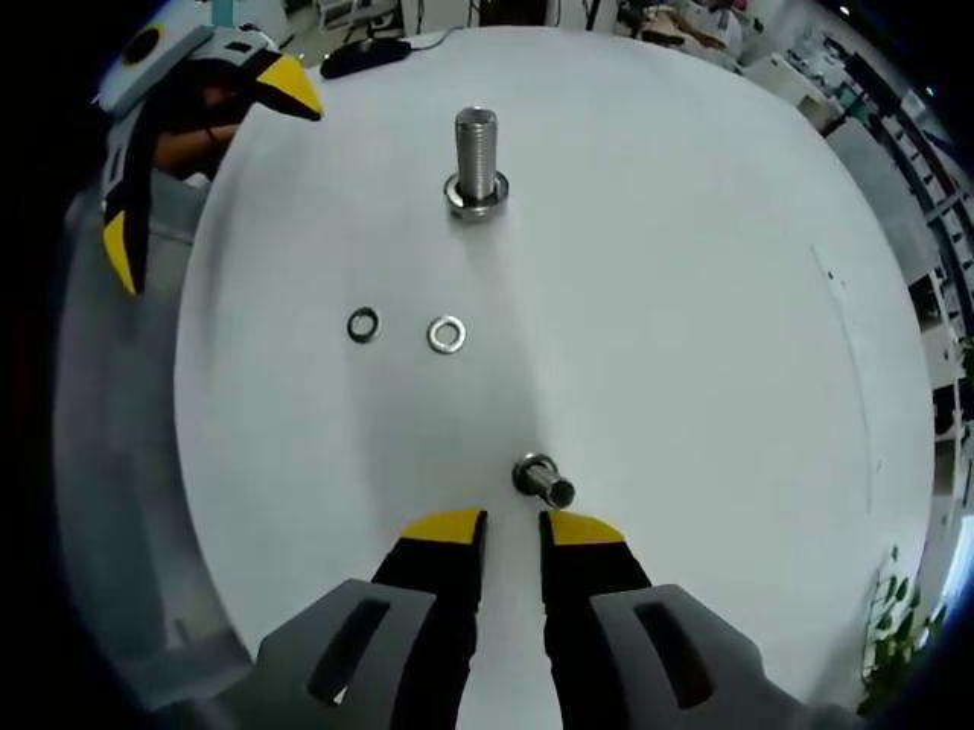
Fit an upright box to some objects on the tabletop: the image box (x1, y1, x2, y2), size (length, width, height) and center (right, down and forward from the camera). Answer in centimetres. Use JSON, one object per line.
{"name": "silver metal bolt", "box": [444, 106, 510, 221], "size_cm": [3.4, 2.8, 6.6], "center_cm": [-0.7, -9.5, 14.2]}

